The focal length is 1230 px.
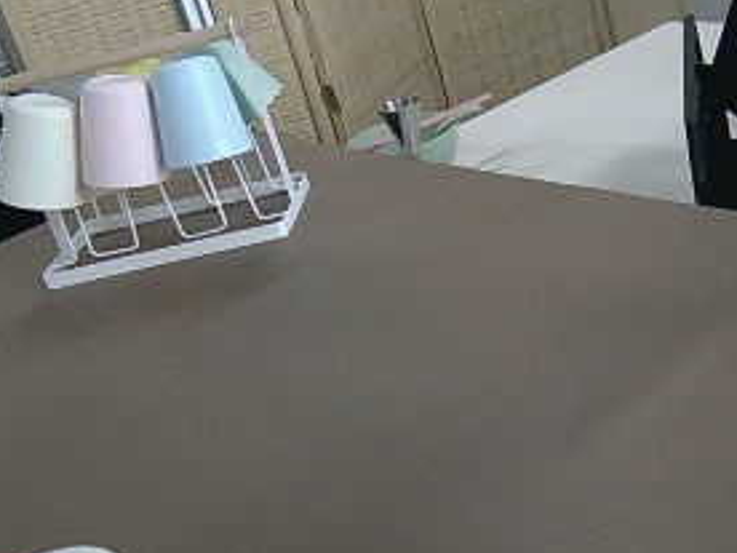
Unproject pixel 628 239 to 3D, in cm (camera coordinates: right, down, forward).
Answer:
(18.6, -2.7, 87.5)

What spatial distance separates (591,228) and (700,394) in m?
0.273

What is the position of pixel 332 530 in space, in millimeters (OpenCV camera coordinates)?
(-19, 134, 650)

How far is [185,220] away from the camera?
1183 mm

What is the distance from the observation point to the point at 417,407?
2.437 feet

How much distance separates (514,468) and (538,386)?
0.280 ft

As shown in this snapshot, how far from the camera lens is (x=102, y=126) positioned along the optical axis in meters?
1.071

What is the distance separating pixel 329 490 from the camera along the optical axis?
68.7 cm

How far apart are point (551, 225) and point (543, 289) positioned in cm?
11.4

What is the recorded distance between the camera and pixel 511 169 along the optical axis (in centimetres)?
140.4

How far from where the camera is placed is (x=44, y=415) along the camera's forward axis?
89.8 centimetres

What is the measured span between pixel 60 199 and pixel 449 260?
36.4 cm

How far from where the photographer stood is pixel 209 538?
681 millimetres

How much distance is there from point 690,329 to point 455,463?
17.3cm

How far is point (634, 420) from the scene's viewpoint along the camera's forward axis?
0.658 metres

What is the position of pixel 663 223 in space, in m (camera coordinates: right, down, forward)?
(0.213, -0.039, 0.882)

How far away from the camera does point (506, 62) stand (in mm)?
2413

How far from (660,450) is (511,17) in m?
1.876
